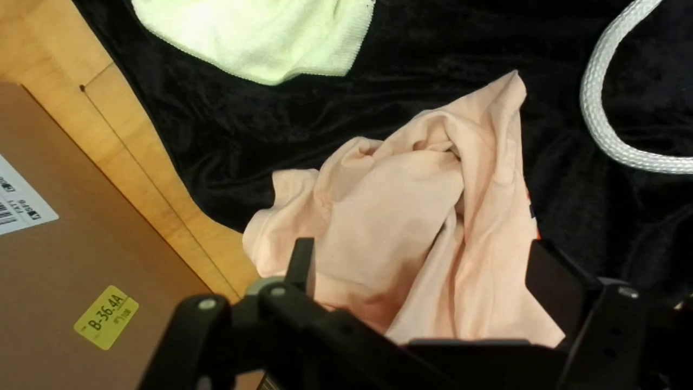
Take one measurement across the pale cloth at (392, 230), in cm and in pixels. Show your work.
Actual span: about 22.1 cm
Endpoints: (247, 253), (529, 209)
Span in pixels = sqrt((529 - 247)^2 + (253 - 209)^2) = 285 px
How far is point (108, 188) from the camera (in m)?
0.354
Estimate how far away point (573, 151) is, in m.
0.303
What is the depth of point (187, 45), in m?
0.326
